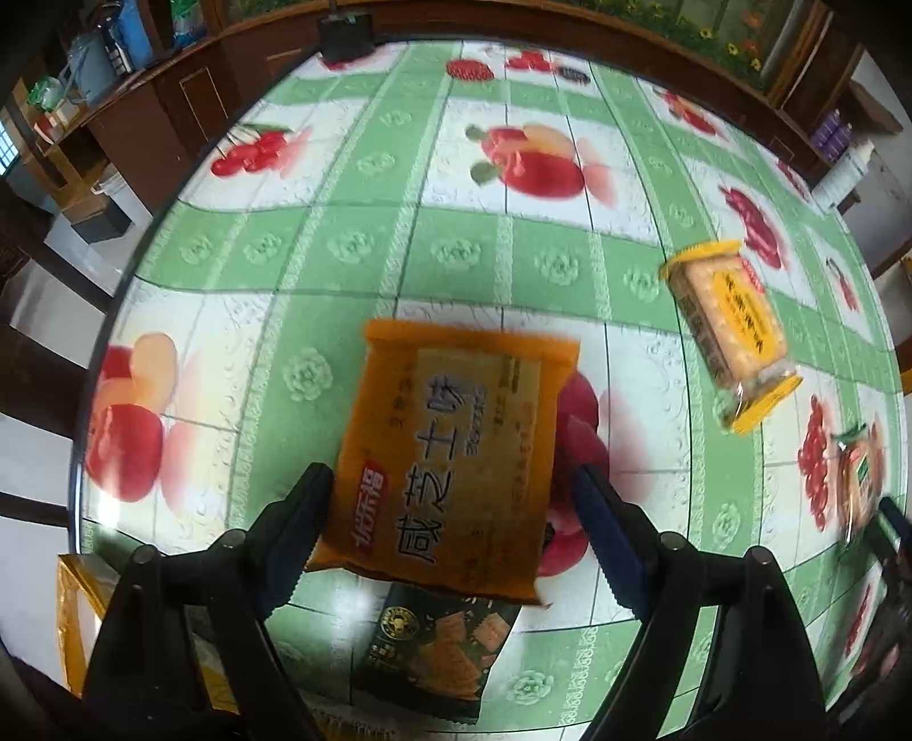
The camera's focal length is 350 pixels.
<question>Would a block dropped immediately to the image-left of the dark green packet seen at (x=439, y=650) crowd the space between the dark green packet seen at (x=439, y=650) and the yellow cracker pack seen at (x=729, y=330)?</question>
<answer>no</answer>
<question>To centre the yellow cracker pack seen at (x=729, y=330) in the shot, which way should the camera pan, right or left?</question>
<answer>right</answer>
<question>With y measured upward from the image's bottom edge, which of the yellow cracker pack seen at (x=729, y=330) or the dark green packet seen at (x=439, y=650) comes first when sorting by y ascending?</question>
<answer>the dark green packet</answer>
